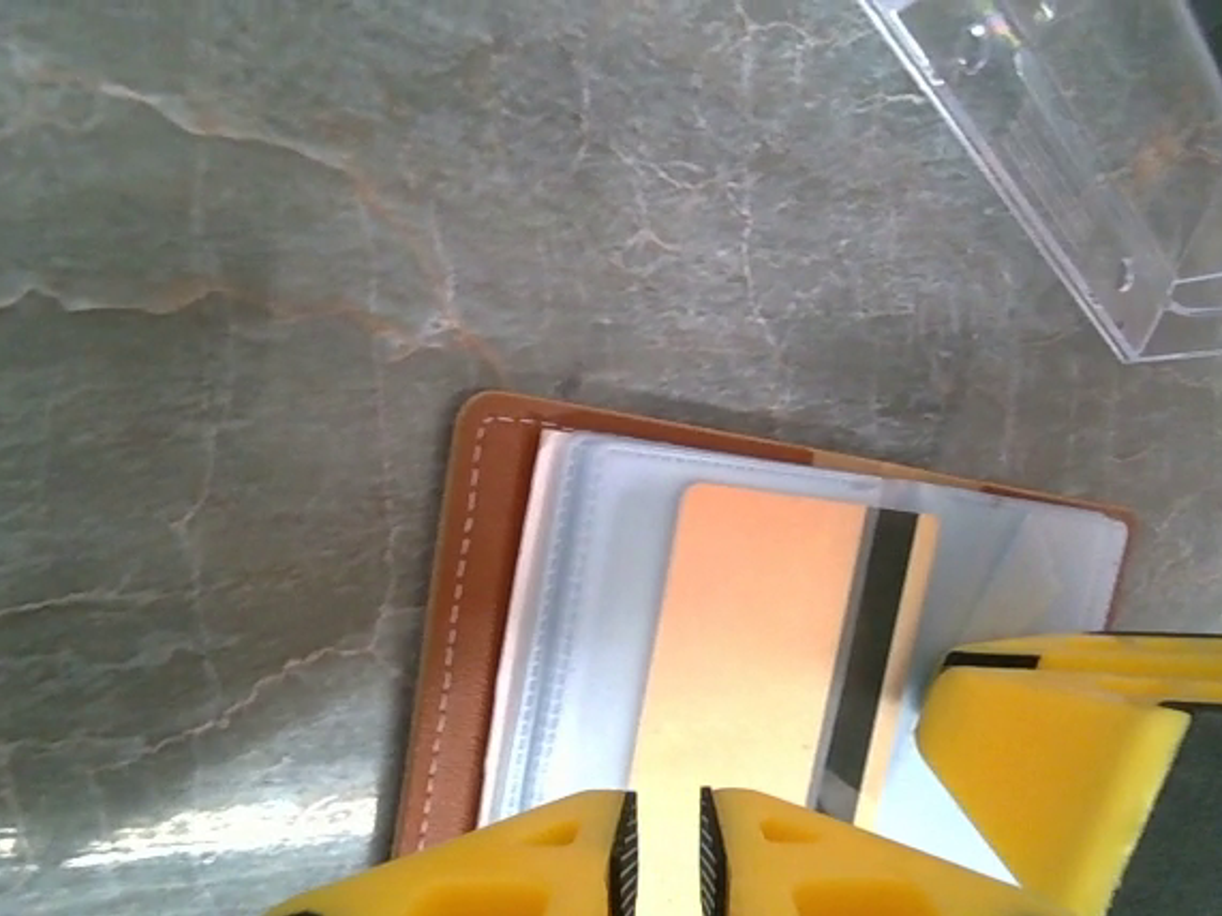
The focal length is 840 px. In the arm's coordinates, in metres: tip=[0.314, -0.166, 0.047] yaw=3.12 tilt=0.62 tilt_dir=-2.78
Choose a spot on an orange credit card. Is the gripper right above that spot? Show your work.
Orange credit card: pixel (754, 643)
Going straight down, the gripper lands at: (550, 722)
Gap right in the picture ≈ 0.034 m
Gap up in the picture ≈ 0.005 m
Picture right, in the arm's axes = (cos(yaw), sin(yaw)) = (cos(3.12), sin(3.12)) = (-1.000, 0.022)
Picture up, in the arm's axes = (-sin(yaw), cos(yaw)) = (-0.022, -1.000)
Move = gap right × picture right + gap up × picture up = 0.034 × (-1.000, 0.022) + 0.005 × (-0.022, -1.000) = (-0.034, -0.004) m
New position = tip + move = (0.314, -0.166) + (-0.034, -0.004) = (0.280, -0.170) m
Length of the move = √((-0.034)² + (-0.004)²) = 0.034 m
Lined up (within 0.02 m)? 0.034 ≥ 0.02, so no
